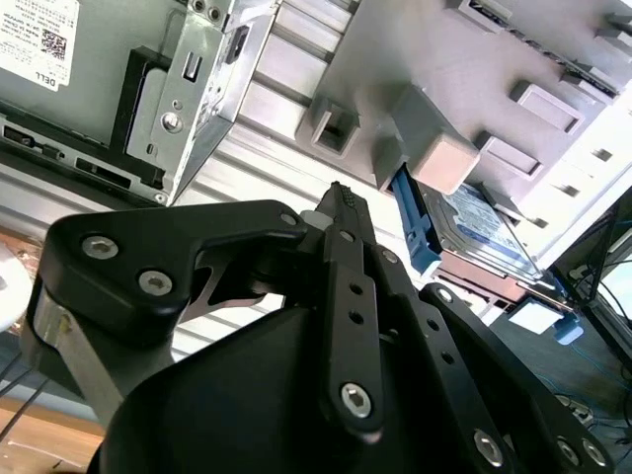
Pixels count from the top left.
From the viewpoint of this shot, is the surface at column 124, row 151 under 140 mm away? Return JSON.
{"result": false}

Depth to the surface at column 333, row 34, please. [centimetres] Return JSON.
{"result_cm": 30.3}

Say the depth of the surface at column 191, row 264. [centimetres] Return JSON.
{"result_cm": 8.2}

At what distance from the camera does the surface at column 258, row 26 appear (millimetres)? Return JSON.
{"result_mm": 291}

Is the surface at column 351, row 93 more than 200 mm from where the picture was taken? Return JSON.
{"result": true}

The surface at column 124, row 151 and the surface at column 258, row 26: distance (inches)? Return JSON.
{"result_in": 6.6}

